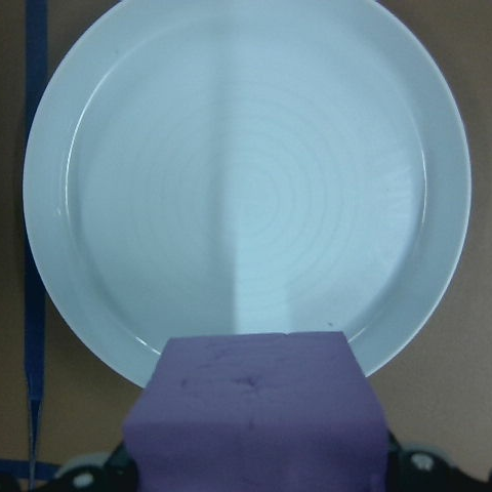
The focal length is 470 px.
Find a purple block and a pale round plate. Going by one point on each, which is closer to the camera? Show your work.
Purple block: at (274, 412), depth ≈ 11.8 cm
Pale round plate: at (247, 166), depth ≈ 21.7 cm
Comparison: 11.8 < 21.7
Closer: purple block
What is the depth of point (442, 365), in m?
0.23
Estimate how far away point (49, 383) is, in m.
0.24
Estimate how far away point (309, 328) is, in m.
0.23
